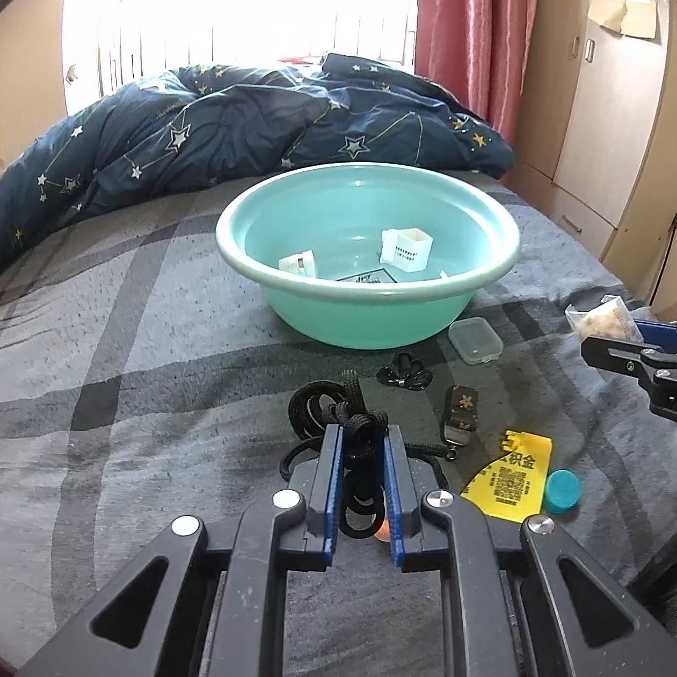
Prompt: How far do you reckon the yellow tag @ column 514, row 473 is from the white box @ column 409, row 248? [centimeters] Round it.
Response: 25 centimeters

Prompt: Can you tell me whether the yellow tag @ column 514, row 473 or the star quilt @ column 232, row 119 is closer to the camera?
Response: the yellow tag

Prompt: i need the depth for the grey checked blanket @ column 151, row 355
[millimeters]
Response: 266 millimeters

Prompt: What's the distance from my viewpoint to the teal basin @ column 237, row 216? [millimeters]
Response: 275 millimeters

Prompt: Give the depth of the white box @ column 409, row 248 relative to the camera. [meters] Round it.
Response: 0.35 meters

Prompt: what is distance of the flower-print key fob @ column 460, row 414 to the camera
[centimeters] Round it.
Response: 23 centimeters

